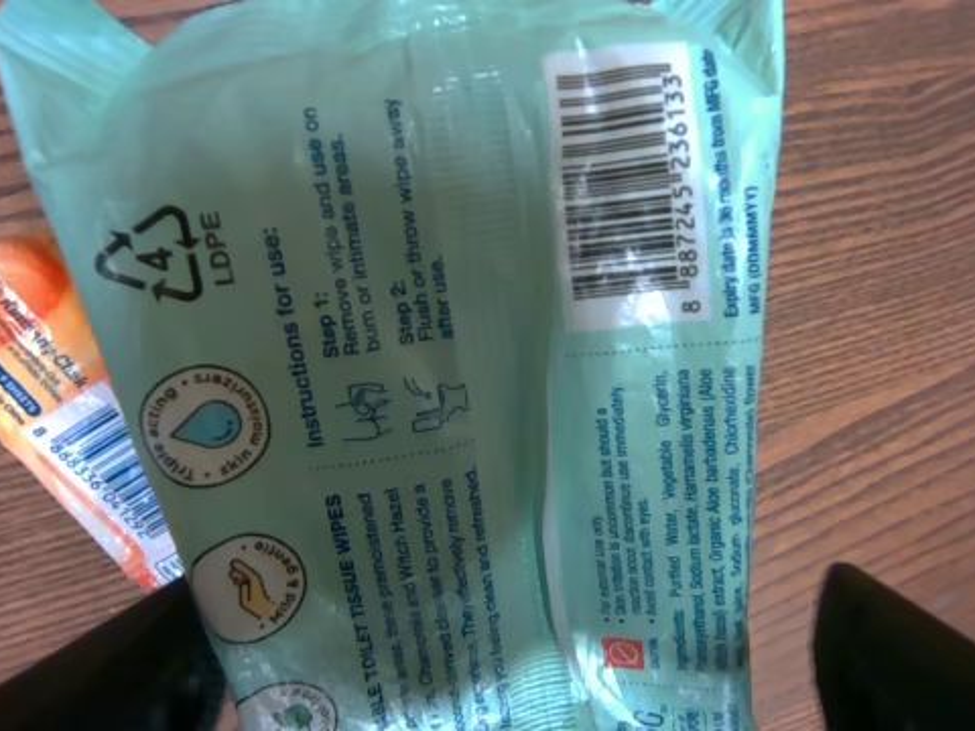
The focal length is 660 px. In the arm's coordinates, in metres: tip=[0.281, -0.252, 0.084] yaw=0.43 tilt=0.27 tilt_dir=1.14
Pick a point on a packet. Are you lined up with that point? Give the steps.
Packet: at (407, 206)
Going straight down, the gripper lands at: (509, 600)
Gap right in the image ≈ -0.014 m
Gap up in the image ≈ 0.056 m
Image right, in the arm's axes = (cos(yaw), sin(yaw)) = (cos(0.43), sin(0.43)) = (0.909, 0.417)
Image up, in the arm's axes = (-sin(yaw), cos(yaw)) = (-0.417, 0.909)
Move = gap right · image right + gap up · image up = -0.014 · (0.909, 0.417) + 0.056 · (-0.417, 0.909) = (-0.036, 0.045) m
Goal = tip + move = (0.281, -0.252) + (-0.036, 0.045) = (0.245, -0.207) m
Length of the move = √((-0.036)² + 0.045²) = 0.058 m
Lined up (within 0.02 m)? 0.058 ≥ 0.02, so no
